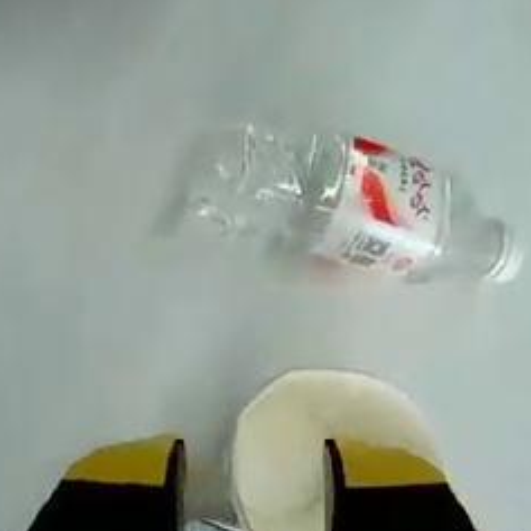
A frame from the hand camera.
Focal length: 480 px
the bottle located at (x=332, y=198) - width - 5.9 cm
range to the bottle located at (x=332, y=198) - 19.4 cm
